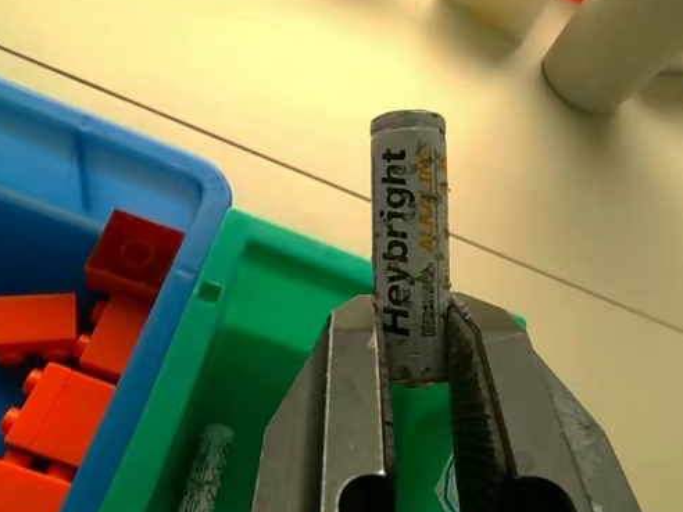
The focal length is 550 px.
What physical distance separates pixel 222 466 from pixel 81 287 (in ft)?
0.287

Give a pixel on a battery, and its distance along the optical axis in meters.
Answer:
(408,244), 0.093 meters

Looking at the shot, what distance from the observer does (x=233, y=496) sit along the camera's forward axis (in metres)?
0.189

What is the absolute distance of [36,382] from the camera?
17.7 cm

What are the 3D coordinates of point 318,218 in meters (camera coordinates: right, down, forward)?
(-0.012, -0.019, 0.282)

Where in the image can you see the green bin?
(253, 404)

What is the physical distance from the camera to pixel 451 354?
88mm

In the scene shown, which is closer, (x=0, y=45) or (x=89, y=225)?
(x=89, y=225)

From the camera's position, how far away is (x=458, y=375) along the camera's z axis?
8.1cm

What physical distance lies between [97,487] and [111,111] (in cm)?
19.3

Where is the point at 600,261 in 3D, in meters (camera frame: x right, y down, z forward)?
(0.164, 0.004, 0.345)

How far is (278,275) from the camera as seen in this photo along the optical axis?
0.191m

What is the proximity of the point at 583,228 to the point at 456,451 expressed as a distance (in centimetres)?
31.6

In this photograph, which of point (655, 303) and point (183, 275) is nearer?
point (183, 275)

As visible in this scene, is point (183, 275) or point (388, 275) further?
point (183, 275)

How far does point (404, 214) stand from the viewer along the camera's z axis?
0.094 m

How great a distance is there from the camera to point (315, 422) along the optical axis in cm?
6.4

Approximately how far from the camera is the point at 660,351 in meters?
0.326

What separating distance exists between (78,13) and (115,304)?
185 mm
